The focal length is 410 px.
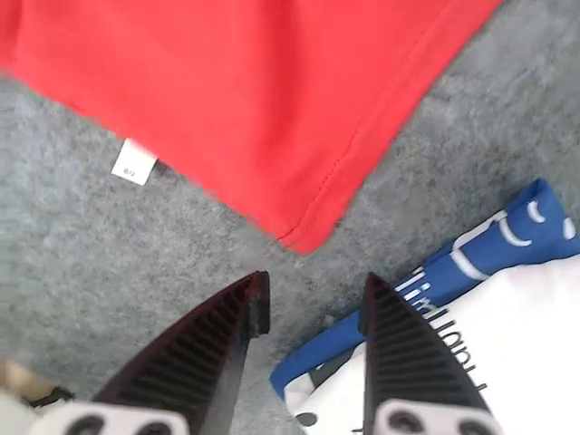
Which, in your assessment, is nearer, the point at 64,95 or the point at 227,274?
the point at 64,95

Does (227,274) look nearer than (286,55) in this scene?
No

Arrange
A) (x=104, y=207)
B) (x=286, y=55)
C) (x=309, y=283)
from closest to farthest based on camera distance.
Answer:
1. (x=286, y=55)
2. (x=104, y=207)
3. (x=309, y=283)

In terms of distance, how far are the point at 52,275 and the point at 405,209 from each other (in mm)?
180

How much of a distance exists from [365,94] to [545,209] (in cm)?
9.5

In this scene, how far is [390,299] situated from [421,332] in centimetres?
1.6

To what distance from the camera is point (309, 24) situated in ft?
0.547

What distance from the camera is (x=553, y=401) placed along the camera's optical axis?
21.5 cm

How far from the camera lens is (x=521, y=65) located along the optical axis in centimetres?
17.9

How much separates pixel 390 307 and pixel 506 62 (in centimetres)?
13.0

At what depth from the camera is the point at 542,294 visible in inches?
7.29

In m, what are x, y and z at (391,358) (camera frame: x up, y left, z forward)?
(-0.032, -0.021, 0.093)

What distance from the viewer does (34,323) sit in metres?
0.216

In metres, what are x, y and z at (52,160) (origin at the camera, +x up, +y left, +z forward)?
(0.026, 0.111, 0.184)

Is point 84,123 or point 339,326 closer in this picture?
point 84,123

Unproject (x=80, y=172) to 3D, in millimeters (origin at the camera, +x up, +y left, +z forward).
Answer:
(21, 99, 187)

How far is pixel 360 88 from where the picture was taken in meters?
0.177

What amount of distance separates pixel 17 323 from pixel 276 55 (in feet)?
0.629

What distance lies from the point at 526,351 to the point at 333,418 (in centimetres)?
10.1

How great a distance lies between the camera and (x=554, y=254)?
19.2cm

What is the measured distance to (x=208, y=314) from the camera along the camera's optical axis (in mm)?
109

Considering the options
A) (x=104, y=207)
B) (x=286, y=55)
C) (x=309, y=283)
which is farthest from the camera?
(x=309, y=283)

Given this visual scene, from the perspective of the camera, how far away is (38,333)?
219 millimetres
